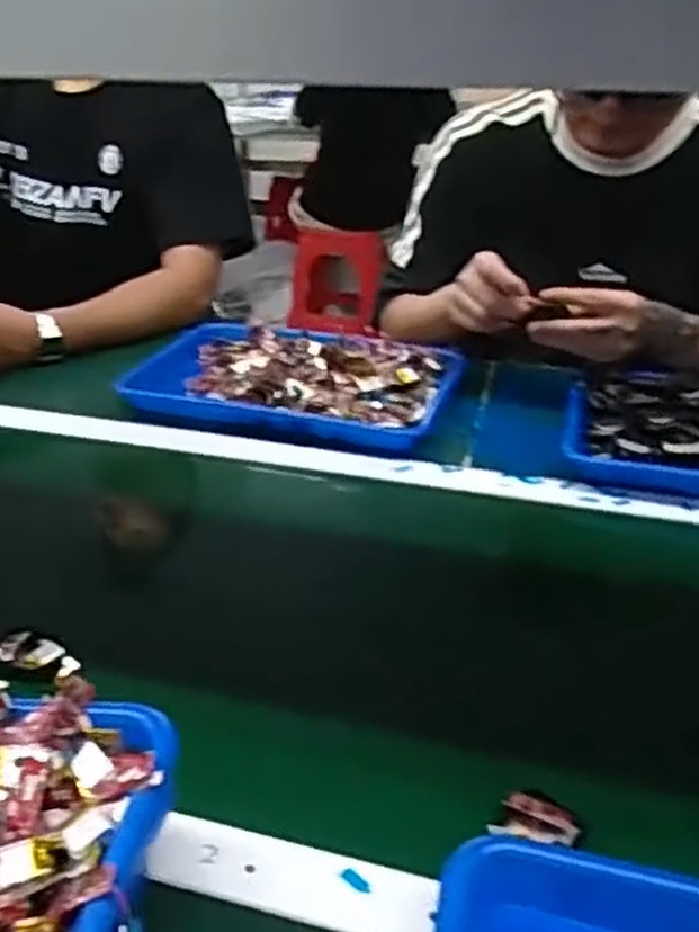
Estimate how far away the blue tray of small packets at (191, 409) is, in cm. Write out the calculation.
Edges: (135, 365), (445, 409)
True span ≈ 33.7 cm
Apparent span = √((445 − 135)² + (409 − 365)²) = 313 px
Focal length ≈ 900 px
Distance = focal length × true span ÷ apparent span = 900 × 33.7 ÷ 313 = 96.9 cm
